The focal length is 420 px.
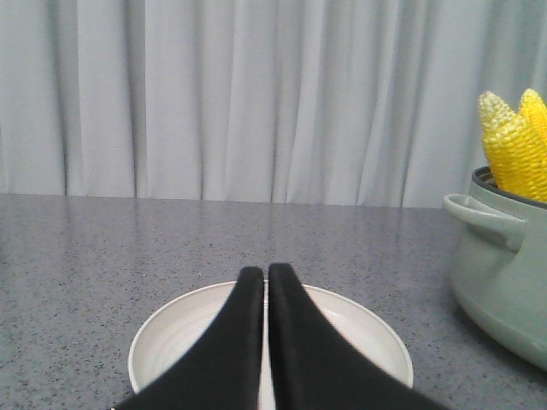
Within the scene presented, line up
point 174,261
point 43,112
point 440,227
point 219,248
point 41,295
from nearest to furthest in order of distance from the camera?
point 41,295
point 174,261
point 219,248
point 440,227
point 43,112

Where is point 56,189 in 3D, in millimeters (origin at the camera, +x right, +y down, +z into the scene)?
(-375, 4, 766)

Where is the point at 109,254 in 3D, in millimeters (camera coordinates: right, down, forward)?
(-191, 83, 521)

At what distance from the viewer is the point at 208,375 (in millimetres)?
68

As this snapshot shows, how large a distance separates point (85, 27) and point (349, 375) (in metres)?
0.749

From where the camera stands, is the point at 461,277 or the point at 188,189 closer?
the point at 461,277

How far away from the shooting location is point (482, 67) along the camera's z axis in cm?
72.4

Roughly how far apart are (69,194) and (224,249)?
1.250 feet

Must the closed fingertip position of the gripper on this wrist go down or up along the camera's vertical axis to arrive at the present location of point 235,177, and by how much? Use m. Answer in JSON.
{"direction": "up", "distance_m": 0.047}

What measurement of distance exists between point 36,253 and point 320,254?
348mm

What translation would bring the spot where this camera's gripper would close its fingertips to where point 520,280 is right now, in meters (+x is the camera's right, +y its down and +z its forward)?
(0.188, 0.039, 0.196)

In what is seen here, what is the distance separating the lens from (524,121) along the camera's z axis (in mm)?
339

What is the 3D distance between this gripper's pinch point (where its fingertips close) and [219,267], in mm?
382

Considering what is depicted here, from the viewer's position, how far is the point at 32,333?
35.6 centimetres

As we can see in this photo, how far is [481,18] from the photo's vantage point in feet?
2.290

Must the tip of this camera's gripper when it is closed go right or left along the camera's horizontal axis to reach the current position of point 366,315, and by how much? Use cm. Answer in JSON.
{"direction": "right", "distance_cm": 8.4}

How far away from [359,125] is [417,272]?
0.325 m

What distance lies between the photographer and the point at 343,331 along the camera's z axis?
354mm

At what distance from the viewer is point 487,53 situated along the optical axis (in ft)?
2.379

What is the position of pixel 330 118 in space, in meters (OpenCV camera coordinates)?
(0.115, -0.121, 0.751)

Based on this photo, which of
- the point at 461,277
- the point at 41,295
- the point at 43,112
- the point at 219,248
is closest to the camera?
the point at 461,277

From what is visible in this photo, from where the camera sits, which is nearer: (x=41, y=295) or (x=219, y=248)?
(x=41, y=295)

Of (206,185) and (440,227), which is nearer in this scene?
(440,227)

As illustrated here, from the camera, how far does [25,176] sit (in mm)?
756

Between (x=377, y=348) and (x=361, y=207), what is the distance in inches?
17.84

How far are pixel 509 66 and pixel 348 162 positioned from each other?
0.319 metres

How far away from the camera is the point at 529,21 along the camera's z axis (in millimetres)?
718
